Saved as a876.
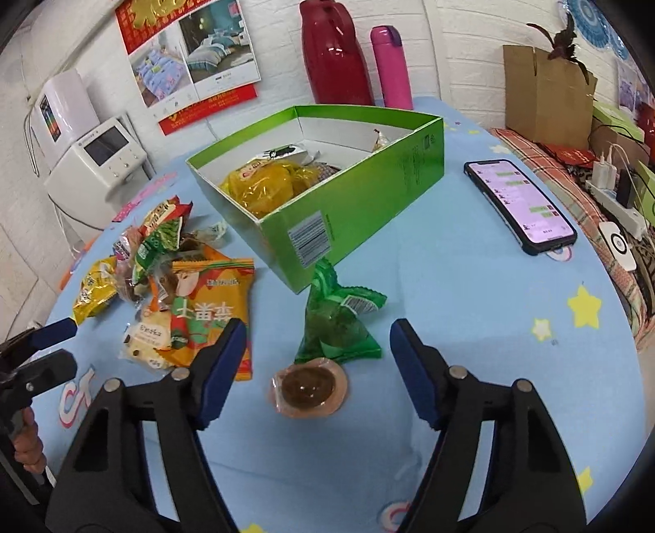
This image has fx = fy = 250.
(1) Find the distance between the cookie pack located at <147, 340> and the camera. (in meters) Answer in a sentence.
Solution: The range from the camera to the cookie pack located at <147, 340> is 0.17m.
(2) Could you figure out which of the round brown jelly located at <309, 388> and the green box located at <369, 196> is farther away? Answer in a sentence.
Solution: Ranking the round brown jelly located at <309, 388> and the green box located at <369, 196> by depth, the farther comes out as the green box.
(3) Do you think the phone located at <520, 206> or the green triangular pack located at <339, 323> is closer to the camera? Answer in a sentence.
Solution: Out of the phone located at <520, 206> and the green triangular pack located at <339, 323>, closest to the camera is the green triangular pack.
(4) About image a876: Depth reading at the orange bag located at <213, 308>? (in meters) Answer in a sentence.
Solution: Seen from the camera, the orange bag located at <213, 308> lies at a depth of 0.17m.
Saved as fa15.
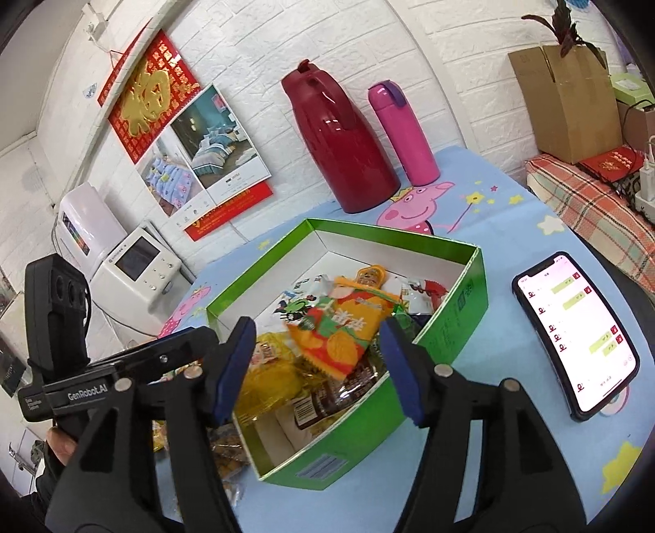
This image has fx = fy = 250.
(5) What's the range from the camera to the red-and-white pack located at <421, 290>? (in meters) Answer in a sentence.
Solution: Along the camera's viewing axis, the red-and-white pack located at <421, 290> is 0.19m out.
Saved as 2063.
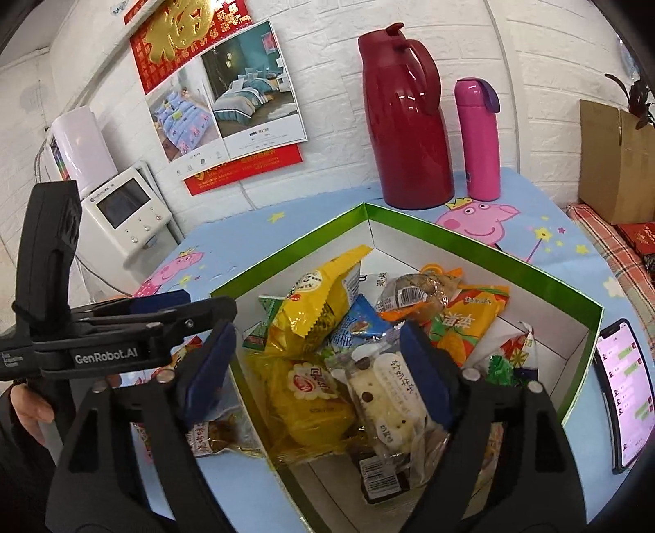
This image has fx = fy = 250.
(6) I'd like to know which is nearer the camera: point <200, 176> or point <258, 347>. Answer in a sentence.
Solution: In this photo, of point <200, 176> and point <258, 347>, the one closer to the camera is point <258, 347>.
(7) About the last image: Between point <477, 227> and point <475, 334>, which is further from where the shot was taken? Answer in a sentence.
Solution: Between point <477, 227> and point <475, 334>, the one that lies farther from the camera is point <477, 227>.
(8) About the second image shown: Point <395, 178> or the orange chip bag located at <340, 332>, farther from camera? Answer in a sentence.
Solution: Of point <395, 178> and the orange chip bag located at <340, 332>, the more distant from the viewpoint is point <395, 178>.
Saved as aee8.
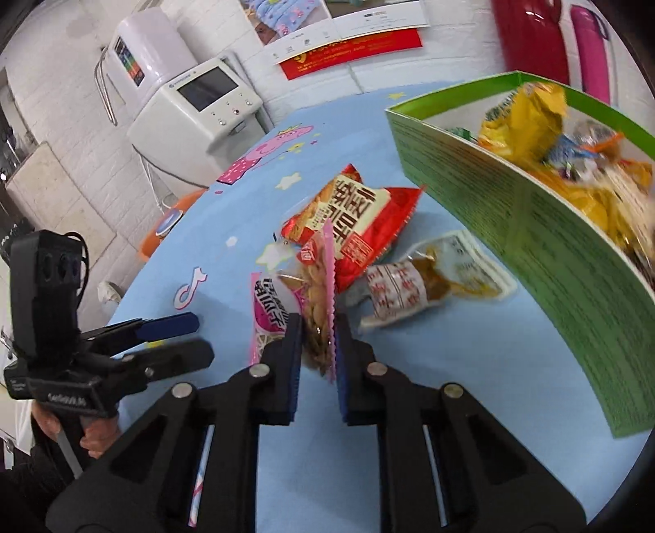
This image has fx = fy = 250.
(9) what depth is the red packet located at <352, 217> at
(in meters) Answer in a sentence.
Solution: The distance between the lens and the red packet located at <352, 217> is 0.16m.
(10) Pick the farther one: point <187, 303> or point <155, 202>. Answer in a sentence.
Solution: In terms of distance to the camera, between point <187, 303> and point <155, 202> the larger belongs to point <155, 202>.
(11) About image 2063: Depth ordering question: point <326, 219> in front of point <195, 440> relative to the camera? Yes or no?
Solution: No
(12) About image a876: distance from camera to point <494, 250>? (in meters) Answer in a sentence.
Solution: Point <494, 250> appears at a camera distance of 0.16m.
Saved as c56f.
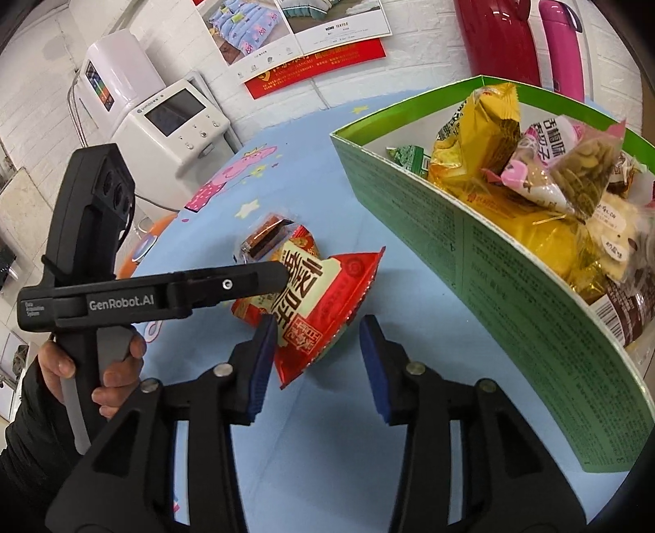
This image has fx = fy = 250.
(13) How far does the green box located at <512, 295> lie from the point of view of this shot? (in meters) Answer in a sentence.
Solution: The range from the camera to the green box located at <512, 295> is 0.07m.
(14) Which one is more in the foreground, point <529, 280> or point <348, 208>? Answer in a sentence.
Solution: Between point <529, 280> and point <348, 208>, the lens is nearest to point <529, 280>.
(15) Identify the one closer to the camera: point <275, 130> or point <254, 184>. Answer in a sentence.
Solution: For point <275, 130> versus point <254, 184>, closer to the camera is point <254, 184>.
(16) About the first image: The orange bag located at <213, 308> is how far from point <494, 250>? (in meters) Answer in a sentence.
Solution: The distance of point <494, 250> from the orange bag located at <213, 308> is about 0.22m.
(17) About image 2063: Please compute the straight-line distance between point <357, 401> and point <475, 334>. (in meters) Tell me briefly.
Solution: Straight-line distance, point <357, 401> to point <475, 334>: 0.10m.
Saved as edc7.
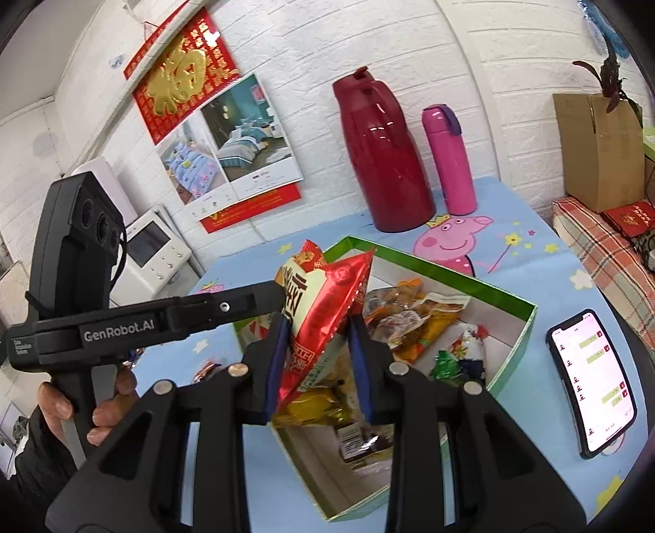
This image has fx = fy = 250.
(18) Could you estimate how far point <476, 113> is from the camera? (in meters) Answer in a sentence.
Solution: The camera is separated from point <476, 113> by 0.39m.
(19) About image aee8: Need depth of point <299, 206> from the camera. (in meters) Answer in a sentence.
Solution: Point <299, 206> appears at a camera distance of 0.27m.
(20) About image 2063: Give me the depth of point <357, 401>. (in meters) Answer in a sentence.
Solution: Seen from the camera, point <357, 401> lies at a depth of 0.13m.
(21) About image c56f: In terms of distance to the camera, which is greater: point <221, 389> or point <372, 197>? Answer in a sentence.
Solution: Between point <221, 389> and point <372, 197>, the one lying at greater depth is point <372, 197>.
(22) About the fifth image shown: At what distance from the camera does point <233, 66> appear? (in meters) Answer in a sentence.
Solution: The distance from the camera to point <233, 66> comes out to 0.47m.
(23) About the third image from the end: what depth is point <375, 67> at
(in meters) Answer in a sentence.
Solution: From the lens, point <375, 67> is about 0.44m away.
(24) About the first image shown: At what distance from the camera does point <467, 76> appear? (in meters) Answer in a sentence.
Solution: Point <467, 76> lies at roughly 0.44m from the camera.
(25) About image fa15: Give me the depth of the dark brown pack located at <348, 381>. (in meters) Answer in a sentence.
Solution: The z-distance from the camera to the dark brown pack located at <348, 381> is 0.17m.
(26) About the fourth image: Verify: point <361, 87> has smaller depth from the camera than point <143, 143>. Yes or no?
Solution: Yes
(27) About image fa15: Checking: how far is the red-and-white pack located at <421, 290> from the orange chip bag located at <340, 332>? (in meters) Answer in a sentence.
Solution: Between the red-and-white pack located at <421, 290> and the orange chip bag located at <340, 332>, the distance is 0.07m.
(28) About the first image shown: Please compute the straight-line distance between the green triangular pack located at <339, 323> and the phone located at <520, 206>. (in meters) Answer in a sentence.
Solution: From the green triangular pack located at <339, 323> to the phone located at <520, 206> it is 0.20m.
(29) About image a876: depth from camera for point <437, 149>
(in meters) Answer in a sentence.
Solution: Relative to the camera, point <437, 149> sits at a depth of 0.21m.
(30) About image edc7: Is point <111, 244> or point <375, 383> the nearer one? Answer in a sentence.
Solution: Of point <111, 244> and point <375, 383>, the shallower in depth is point <375, 383>.
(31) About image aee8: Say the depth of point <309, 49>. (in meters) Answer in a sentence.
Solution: Point <309, 49> has a depth from the camera of 0.43m.
